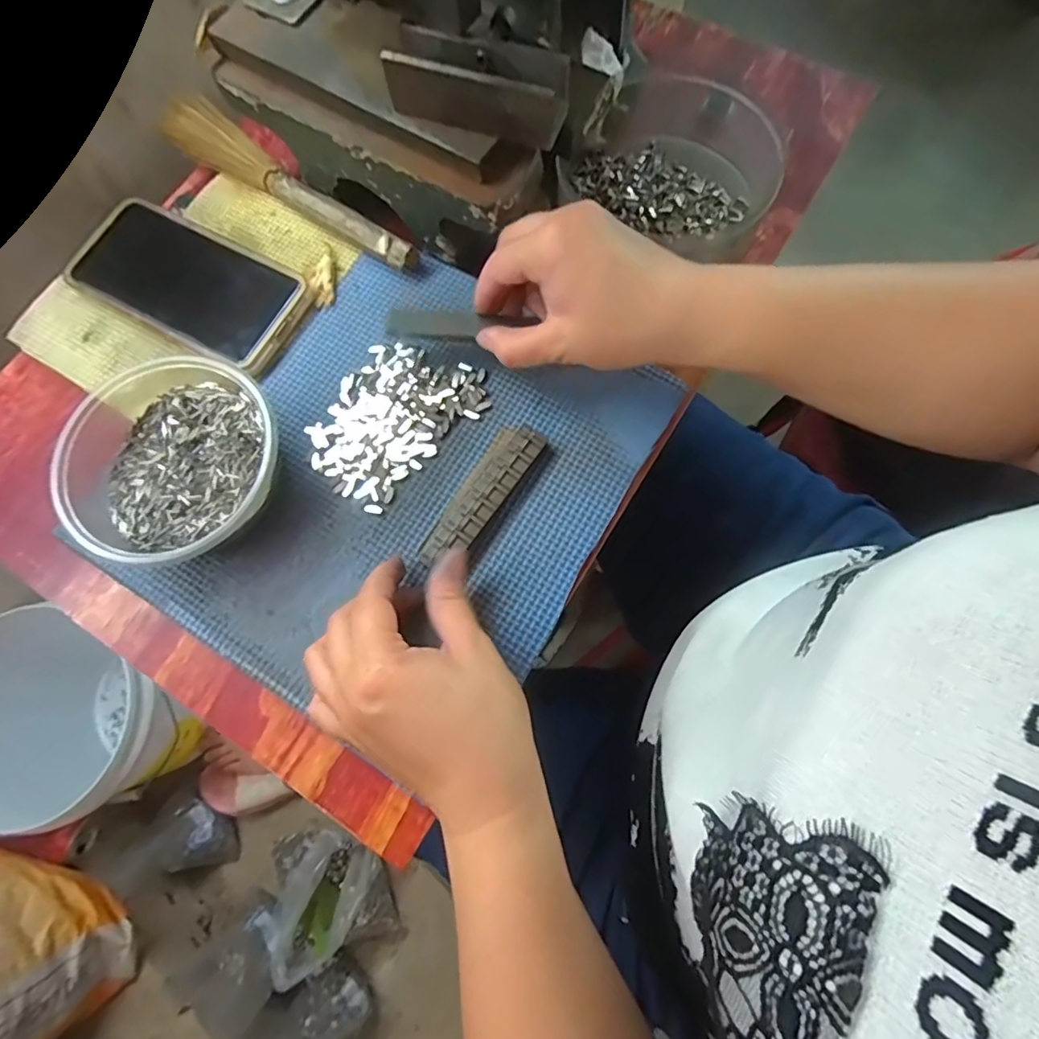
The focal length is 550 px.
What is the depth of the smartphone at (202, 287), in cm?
35.5
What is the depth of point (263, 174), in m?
0.358
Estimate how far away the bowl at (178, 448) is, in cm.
30.4
